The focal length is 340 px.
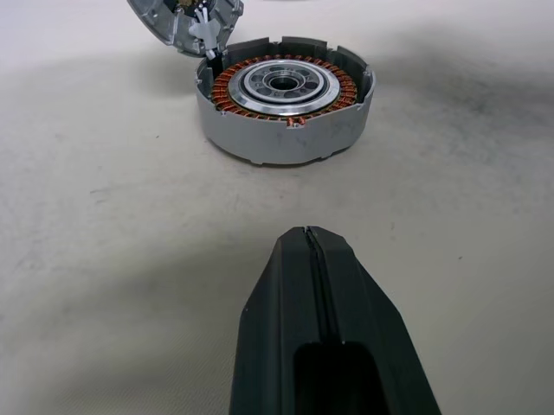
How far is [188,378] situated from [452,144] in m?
0.16

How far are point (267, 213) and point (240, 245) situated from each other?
0.065 ft

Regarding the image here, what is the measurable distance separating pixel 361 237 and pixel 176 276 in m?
0.07

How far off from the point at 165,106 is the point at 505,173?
0.613ft

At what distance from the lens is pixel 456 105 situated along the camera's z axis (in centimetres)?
20.1

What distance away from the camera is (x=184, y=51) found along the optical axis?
0.563 ft

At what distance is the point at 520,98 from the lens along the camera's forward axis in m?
0.20

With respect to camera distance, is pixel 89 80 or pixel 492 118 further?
pixel 89 80

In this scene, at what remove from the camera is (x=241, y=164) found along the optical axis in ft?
0.55

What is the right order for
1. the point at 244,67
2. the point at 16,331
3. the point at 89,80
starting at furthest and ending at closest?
the point at 89,80 → the point at 244,67 → the point at 16,331

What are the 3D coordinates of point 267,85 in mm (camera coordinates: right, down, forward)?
(-5, -64, 176)

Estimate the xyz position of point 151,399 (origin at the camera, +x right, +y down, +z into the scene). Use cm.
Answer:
(-3.6, 5.5, 9.7)

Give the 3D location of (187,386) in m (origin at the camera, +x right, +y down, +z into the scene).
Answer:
(-0.027, 0.053, 0.099)

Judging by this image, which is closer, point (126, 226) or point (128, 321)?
point (128, 321)

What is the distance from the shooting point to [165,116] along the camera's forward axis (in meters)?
0.20

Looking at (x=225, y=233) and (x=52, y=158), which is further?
(x=52, y=158)

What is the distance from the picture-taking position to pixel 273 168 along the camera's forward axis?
0.544 ft

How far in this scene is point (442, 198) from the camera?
150 mm

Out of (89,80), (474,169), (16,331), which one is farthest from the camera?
(89,80)

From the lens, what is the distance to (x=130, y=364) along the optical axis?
0.10 metres

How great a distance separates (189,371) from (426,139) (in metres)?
0.16

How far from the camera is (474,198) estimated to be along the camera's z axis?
15.0 centimetres

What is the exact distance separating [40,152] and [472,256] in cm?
20.9
